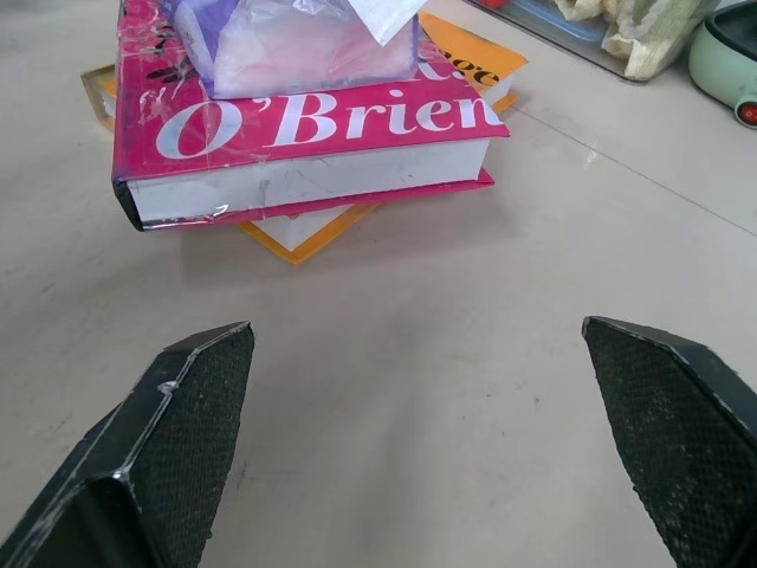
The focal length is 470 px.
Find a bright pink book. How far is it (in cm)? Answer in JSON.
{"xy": [198, 160], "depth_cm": 17.5}
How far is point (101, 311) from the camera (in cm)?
18.7
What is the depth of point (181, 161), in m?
0.174
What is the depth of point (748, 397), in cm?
6.3
